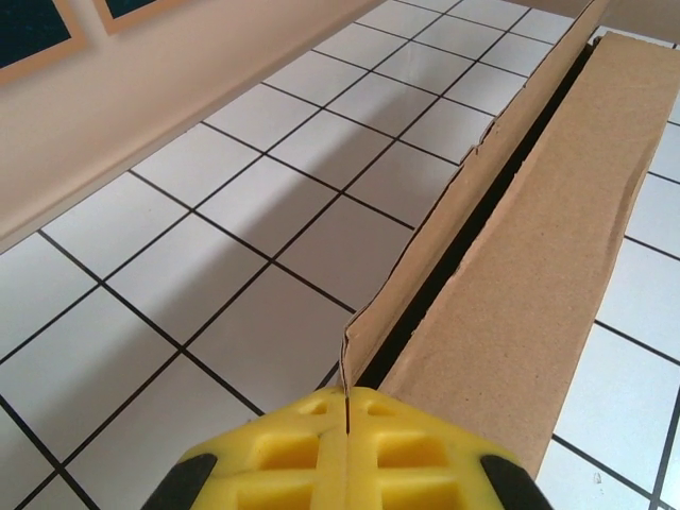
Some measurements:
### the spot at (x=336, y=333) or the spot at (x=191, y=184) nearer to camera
The spot at (x=336, y=333)

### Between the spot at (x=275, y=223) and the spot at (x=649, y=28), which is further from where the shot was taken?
The spot at (x=649, y=28)

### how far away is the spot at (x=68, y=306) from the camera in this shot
331 mm

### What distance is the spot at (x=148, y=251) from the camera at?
364 mm

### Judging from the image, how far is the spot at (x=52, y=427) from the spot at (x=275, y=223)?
222 mm

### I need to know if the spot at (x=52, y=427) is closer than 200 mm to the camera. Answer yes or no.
No

